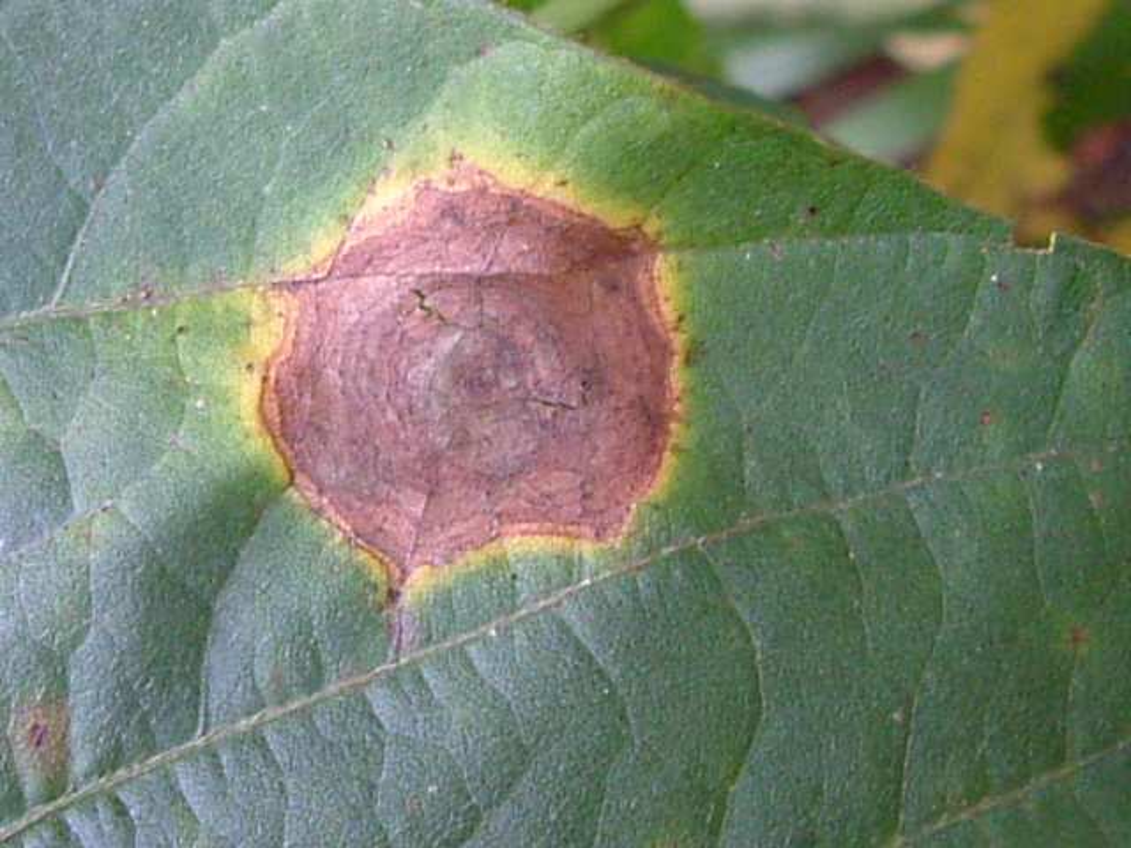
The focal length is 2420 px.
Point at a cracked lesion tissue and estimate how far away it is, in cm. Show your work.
Location: (476, 373)
Opposite edges: (278, 440), (660, 313)
Span in pixels = √((660 − 278)² + (440 − 313)²) = 403 px
Physical span ≈ 2.1 cm
Depth = focal length × physical span / span in pixels = 2420 × 2.1 / 403 = 12.6 cm
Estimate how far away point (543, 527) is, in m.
0.126
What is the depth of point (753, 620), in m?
0.126
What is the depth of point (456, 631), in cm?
12.4
